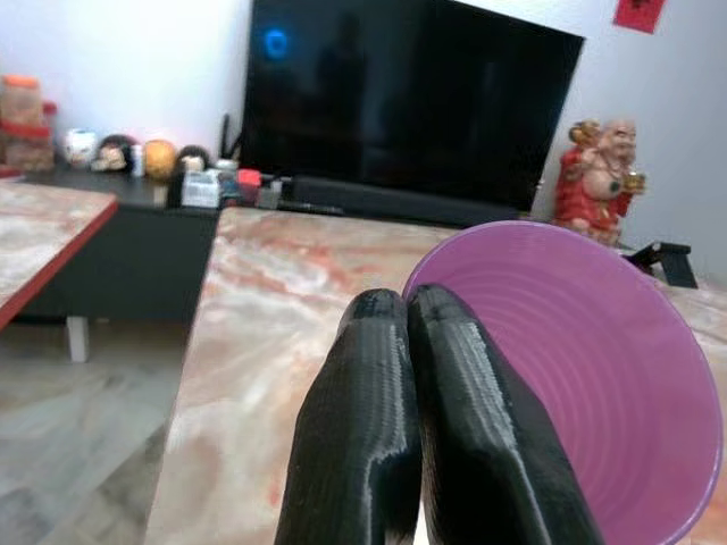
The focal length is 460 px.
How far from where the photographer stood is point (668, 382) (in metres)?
0.117

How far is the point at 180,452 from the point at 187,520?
48mm

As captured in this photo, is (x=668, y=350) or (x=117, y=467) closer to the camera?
(x=668, y=350)

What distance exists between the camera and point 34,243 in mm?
497

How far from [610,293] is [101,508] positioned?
121.7cm

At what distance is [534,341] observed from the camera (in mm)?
144

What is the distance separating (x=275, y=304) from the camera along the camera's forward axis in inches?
18.40

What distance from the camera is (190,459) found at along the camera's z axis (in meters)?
0.271

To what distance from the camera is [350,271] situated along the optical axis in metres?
0.583

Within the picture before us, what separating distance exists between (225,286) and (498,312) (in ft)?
1.277

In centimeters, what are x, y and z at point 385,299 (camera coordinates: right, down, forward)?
(0.4, 0.5, 8.8)

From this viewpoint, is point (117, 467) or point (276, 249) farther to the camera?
point (117, 467)

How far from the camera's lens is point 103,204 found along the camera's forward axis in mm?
650

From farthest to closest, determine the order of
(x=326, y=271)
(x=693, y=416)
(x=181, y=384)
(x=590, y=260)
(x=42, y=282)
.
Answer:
(x=326, y=271) > (x=42, y=282) > (x=181, y=384) > (x=590, y=260) > (x=693, y=416)

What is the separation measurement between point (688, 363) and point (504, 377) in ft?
0.256

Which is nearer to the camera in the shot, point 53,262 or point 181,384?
point 181,384

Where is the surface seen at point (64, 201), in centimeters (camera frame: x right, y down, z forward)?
(-41.5, -10.0, 63.3)

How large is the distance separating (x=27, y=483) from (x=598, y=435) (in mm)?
1295

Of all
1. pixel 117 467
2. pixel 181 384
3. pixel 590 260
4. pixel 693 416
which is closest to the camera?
pixel 693 416

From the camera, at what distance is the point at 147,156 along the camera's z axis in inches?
56.44

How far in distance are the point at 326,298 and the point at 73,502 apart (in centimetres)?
92.6

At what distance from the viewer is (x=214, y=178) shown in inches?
50.46

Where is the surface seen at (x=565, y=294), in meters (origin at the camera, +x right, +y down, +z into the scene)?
(0.060, 0.006, 0.137)
